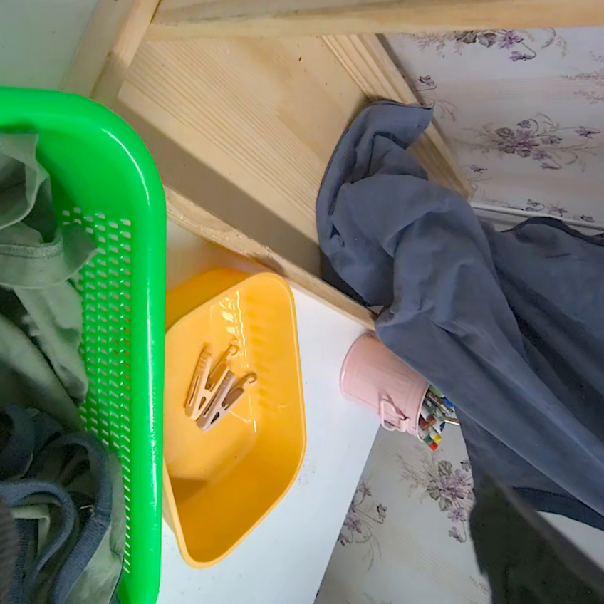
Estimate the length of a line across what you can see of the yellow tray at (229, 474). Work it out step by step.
Actual size ≈ 25.6 cm
Opposite edges: (232, 550), (237, 271)
Apparent size = √((237 − 232)² + (550 − 271)²) = 279 px
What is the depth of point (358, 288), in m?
0.534
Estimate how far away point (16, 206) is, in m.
0.236
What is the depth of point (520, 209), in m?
0.811
